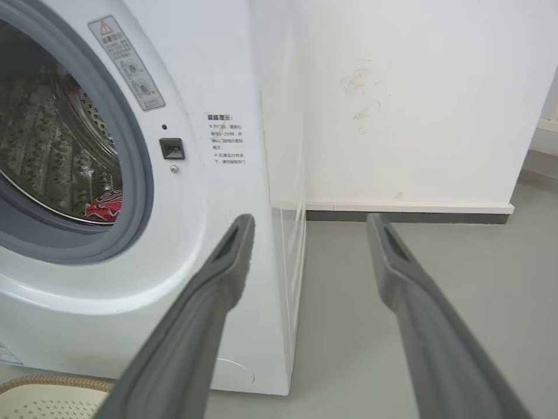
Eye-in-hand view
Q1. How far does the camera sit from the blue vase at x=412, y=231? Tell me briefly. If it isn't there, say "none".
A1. none

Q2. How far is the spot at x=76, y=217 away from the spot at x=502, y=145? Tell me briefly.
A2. That's roughly 106.1cm.

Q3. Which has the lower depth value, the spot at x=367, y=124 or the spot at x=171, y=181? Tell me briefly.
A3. Should be the spot at x=171, y=181.

